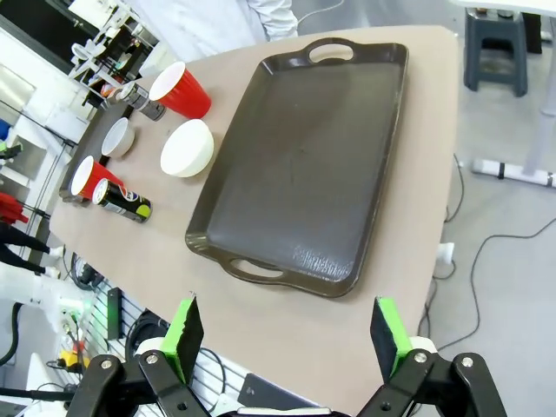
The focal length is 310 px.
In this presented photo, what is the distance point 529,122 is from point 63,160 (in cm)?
493.6

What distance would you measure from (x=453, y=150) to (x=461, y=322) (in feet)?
3.065

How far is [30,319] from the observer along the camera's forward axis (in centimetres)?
275.6

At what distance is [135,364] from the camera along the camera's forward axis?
9.6cm

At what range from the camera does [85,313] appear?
2.786ft

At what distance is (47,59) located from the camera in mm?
2952

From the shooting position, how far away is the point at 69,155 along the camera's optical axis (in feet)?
12.206

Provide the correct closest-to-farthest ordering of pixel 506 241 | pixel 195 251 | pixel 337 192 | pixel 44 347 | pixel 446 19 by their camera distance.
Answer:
pixel 337 192, pixel 195 251, pixel 506 241, pixel 446 19, pixel 44 347

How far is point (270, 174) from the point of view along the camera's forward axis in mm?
470

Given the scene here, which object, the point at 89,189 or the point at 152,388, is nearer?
the point at 152,388

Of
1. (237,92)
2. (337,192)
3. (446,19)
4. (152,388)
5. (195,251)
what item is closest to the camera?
(152,388)

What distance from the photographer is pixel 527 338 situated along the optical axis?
2.715 ft

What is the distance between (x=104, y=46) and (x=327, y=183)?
2.998 metres

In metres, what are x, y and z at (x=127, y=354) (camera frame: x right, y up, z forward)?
(-0.381, -0.352, 0.676)

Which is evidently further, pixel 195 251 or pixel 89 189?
pixel 89 189

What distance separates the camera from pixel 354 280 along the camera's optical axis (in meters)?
0.326

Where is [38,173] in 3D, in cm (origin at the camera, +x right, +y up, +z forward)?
(-334.2, 58.0, 346.2)

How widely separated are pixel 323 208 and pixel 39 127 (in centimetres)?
440.8

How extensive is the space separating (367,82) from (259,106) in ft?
0.650

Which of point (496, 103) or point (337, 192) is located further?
point (496, 103)

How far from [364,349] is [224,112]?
0.492 meters

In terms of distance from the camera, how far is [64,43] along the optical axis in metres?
3.022

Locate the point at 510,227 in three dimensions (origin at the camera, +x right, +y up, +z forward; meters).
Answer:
(0.911, -0.048, 1.003)
